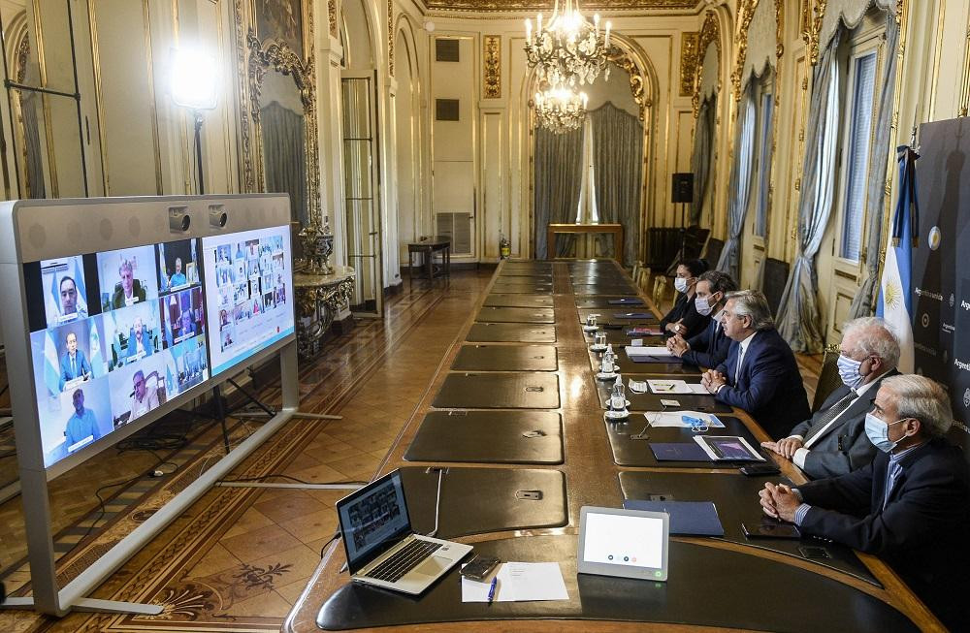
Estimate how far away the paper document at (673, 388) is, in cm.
347.3
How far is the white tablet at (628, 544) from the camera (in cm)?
182.1
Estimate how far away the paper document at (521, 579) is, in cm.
176.8
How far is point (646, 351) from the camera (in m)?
4.207
